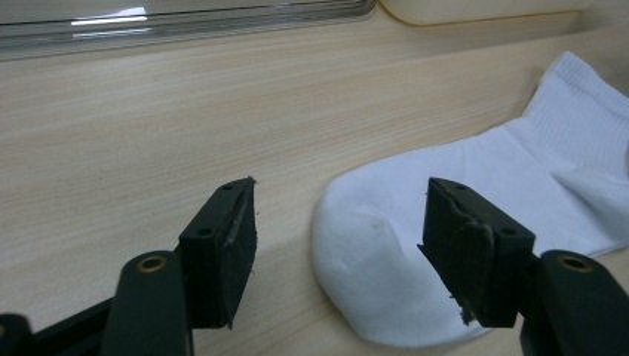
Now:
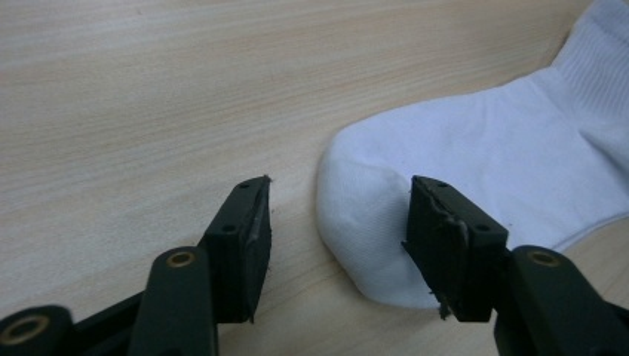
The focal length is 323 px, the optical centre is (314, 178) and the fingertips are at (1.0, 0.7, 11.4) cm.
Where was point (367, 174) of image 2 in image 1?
[356, 222]
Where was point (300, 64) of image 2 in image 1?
[296, 120]
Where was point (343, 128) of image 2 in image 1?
[335, 177]
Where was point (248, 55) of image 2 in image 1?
[250, 113]
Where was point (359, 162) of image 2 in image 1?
[350, 210]
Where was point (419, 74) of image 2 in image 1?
[403, 126]
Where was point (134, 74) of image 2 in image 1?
[150, 133]
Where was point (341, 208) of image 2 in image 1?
[333, 254]
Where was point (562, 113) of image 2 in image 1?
[535, 158]
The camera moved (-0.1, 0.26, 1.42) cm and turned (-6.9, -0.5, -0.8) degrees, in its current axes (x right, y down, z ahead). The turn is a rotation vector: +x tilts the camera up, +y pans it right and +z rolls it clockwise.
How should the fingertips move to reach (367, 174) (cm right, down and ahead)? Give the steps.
In image 1: (356, 222)
Lens distortion: small
With the camera's turn undone = (356, 222) rotated by (6.9, 0.5, 0.8) degrees = (358, 183)
Disparity in x = 358 - 367 = -9 px, too small to triangulate
Depth by eye ≈ 10.8 cm
Right of the camera = (x - centre x) × depth / focal length = (367 - 314) × 10.8 / 323 = 1.8 cm
Down from the camera = (y - centre y) × depth / focal length = (174 - 178) × 10.8 / 323 = -0.1 cm
Offset = (right, down, depth) - fingertips = (1.8, -0.1, 10.8) - (1.0, 0.7, 11.4) = (0.8, -0.8, -0.6) cm
Is that point where the fingertips would close? yes
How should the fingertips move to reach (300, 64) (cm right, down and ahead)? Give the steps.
In image 1: (296, 120)
Lens distortion: small
With the camera's turn undone = (296, 120) rotated by (6.9, 0.5, 0.8) degrees = (299, 79)
Disparity in y = 79 - 64 = 15 px
Pixels from centre = 79 - 178 = -99 px
Depth = (focal length × move down - pixels from centre × move ahead) / disparity = (323 × 0.26 - (-99) × 1.42) / 15 = (83.98 - (-140.58)) / 15 = 224.56 / 15 = 15.0 cm
Right of the camera = (x - centre x) × depth / focal length = (300 - 314) × 15.0 / 323 = -0.7 cm
Down from the camera = (y - centre y) × depth / focal length = (64 - 178) × 15.0 / 323 = -5.3 cm
Offset = (right, down, depth) - fingertips = (-0.7, -5.3, 15.0) - (1.0, 0.7, 11.4) = (-1.7, -6.0, 3.6) cm
Is that point where the fingertips would close? no
